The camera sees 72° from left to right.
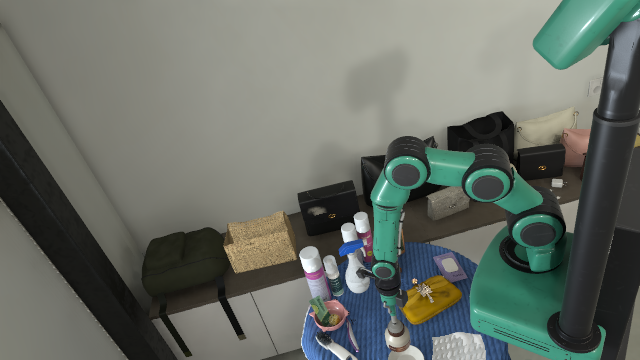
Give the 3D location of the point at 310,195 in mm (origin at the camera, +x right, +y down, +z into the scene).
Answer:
(-43, 69, 1961)

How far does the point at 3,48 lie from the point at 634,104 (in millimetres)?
1822

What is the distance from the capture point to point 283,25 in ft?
5.633

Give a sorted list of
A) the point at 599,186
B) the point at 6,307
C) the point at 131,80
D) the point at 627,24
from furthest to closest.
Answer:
the point at 131,80 > the point at 6,307 > the point at 599,186 > the point at 627,24

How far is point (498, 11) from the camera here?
183.7 cm

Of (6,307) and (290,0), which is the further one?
(290,0)

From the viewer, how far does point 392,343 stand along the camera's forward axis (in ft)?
4.197

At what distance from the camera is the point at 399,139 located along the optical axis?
928mm

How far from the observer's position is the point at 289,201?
7.142 feet

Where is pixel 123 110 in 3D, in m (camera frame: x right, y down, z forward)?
(-0.803, -0.284, 1.789)

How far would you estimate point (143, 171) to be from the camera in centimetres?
195.1

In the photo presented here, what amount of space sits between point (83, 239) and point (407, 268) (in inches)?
45.12

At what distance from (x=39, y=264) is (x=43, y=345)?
0.251 meters

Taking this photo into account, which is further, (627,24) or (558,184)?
(558,184)

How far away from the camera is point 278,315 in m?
1.980

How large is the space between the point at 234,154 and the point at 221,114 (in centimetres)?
20.2

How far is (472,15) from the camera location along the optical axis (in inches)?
71.91

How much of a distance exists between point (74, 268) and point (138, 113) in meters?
0.663

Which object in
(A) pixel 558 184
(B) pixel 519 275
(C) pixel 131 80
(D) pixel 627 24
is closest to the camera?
(D) pixel 627 24

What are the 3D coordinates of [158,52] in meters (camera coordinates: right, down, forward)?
(-0.624, -0.492, 1.691)

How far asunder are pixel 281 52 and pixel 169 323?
1.240 metres

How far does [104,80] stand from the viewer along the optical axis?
1.712 metres
